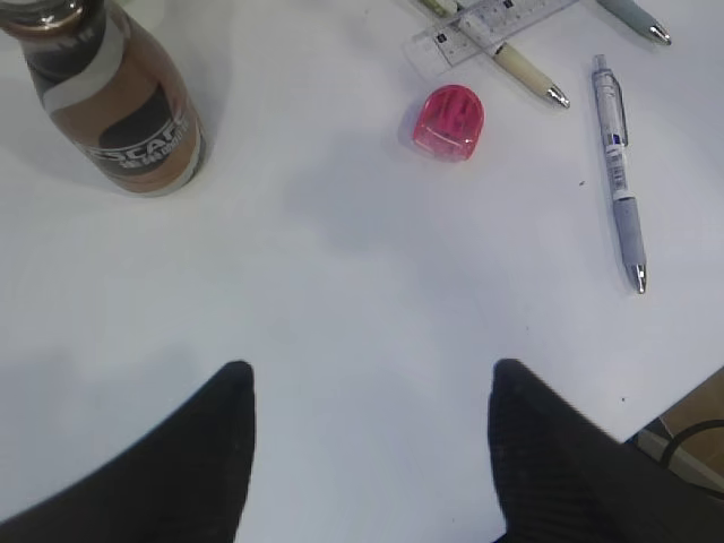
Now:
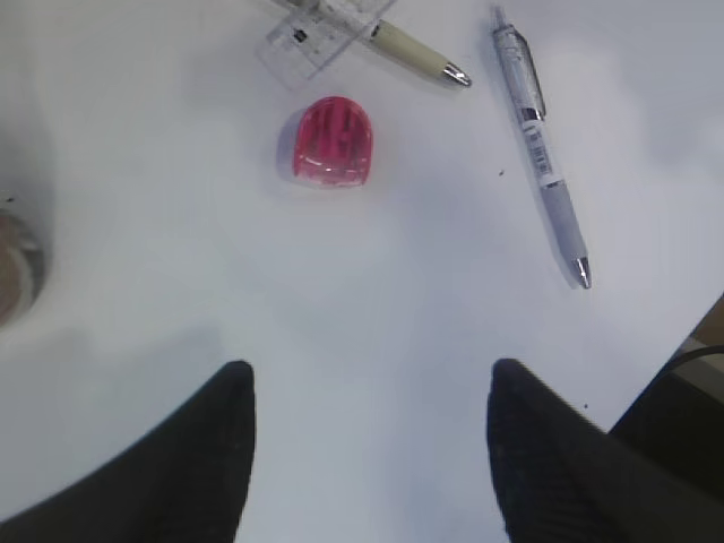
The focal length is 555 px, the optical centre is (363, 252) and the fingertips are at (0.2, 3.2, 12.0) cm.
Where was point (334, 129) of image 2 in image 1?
[453, 110]
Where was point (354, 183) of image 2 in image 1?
[459, 159]
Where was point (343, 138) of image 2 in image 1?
[459, 119]
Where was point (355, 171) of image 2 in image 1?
[463, 148]
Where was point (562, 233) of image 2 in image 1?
[626, 240]
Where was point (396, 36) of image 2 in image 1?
[515, 57]
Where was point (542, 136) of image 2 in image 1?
[622, 158]
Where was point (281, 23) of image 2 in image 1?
[426, 29]
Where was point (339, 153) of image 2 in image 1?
[453, 130]
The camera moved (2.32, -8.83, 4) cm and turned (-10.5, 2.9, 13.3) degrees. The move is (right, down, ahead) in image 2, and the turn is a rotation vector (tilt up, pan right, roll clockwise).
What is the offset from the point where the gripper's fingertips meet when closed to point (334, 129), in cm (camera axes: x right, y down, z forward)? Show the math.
Match in image 1: (453, 110)
Lens distortion: small
Corrected for the turn = (453, 110) rotated by (10.5, -2.9, -13.3) degrees = (380, -18)
Shift in y = -18 - 129 = -147 px
Pixels from centre = -18 - 252 = -270 px
Depth = (focal length × move down - pixels from centre × move ahead) / shift = (555 × (-8.83) - (-270) × 4) / (-147) = (-4900.65 - (-1080)) / (-147) = -3820.65 / (-147) = 26.0 cm
Right of the camera = (x - centre x) × depth / focal length = (334 - 363) × 26.0 / 555 = -1.4 cm
Down from the camera = (y - centre y) × depth / focal length = (129 - 252) × 26.0 / 555 = -5.8 cm
From the fingertips = (right, down, depth) - fingertips = (-1.4, -5.8, 26.0) - (0.2, 3.2, 12.0) = (-1.6, -9.0, 14.0) cm
Between the fingers? no
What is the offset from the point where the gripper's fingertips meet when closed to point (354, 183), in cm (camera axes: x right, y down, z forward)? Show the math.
Match in image 1: (459, 159)
Lens distortion: small
Corrected for the turn = (459, 159) rotated by (10.5, -2.9, -13.3) degrees = (398, 34)
Shift in y = 34 - 183 = -149 px
Pixels from centre = 34 - 252 = -218 px
Depth = (focal length × move down - pixels from centre × move ahead) / shift = (555 × (-8.83) - (-218) × 4) / (-149) = (-4900.65 - (-872)) / (-149) = -4028.65 / (-149) = 27.0 cm
Right of the camera = (x - centre x) × depth / focal length = (354 - 363) × 27.0 / 555 = -0.4 cm
Down from the camera = (y - centre y) × depth / focal length = (183 - 252) × 27.0 / 555 = -3.4 cm
From the fingertips = (right, down, depth) - fingertips = (-0.4, -3.4, 27.0) - (0.2, 3.2, 12.0) = (-0.6, -6.6, 15.0) cm
Between the fingers? no
